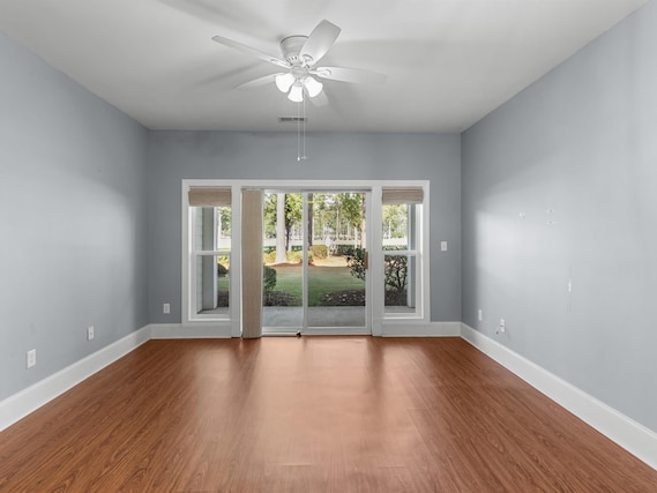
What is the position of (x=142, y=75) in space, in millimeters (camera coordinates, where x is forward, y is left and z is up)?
(3609, 1631, 1500)

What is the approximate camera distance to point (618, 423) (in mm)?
2618

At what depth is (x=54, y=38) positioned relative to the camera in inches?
116

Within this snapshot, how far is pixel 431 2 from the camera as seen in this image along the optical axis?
2482 mm

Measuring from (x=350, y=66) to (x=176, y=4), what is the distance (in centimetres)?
144

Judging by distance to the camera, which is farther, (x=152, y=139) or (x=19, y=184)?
(x=152, y=139)

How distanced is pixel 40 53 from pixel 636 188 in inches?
170

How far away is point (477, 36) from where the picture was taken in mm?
2899

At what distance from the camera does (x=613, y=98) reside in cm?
272

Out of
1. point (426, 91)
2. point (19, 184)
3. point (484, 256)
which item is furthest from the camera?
point (484, 256)

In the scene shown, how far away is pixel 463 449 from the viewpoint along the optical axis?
2.50 meters

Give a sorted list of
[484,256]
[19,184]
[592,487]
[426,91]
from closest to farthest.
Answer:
[592,487] → [19,184] → [426,91] → [484,256]

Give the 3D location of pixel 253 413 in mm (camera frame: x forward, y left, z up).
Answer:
(3039, 556, -1240)

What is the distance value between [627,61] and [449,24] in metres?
1.15

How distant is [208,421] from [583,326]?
281 cm

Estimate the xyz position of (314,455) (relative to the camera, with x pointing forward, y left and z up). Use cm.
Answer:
(245, 8, -125)

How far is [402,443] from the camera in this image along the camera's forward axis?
2.57 metres

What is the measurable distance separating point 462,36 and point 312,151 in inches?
111

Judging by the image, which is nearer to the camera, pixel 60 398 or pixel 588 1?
pixel 588 1

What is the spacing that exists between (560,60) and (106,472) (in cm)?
423

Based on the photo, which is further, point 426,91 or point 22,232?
point 426,91

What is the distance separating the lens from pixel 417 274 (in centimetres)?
563

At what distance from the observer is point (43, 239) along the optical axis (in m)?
3.26
